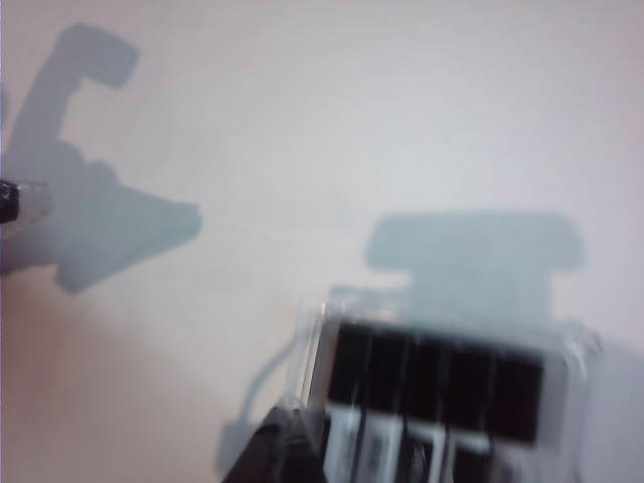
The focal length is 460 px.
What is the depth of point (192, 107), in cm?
23.4
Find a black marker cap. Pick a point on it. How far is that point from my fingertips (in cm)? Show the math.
Where the fingertips would meet: at (285, 418), depth ≈ 9.6 cm
Black marker cap: at (352, 347), depth ≈ 17.9 cm
Forward = object depth − fingertip depth = 17.9 − 9.6 = 8.3 cm
Right of the fingertips ≈ 1.9 cm
Down from the fingertips ≈ 0.5 cm
Straight-line distance = √(forward² + right² + down²) = √(8.3² + 1.9² + 0.5²) = 8.5 cm
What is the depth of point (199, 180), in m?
0.224
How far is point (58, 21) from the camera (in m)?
0.266
